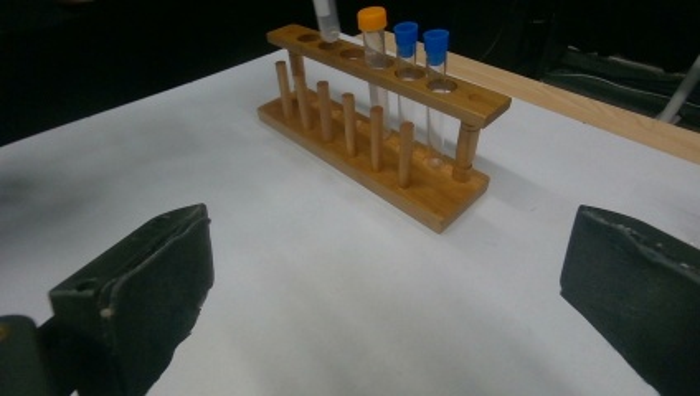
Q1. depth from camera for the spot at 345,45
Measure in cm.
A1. 32.0 cm

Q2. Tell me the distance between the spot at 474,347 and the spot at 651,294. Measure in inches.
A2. 6.2 in

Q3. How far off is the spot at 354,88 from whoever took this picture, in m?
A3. 0.443 m

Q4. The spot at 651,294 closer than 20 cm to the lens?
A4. yes

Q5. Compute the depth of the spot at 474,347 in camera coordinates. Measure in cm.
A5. 20.7 cm

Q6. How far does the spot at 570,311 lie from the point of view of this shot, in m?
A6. 0.220 m

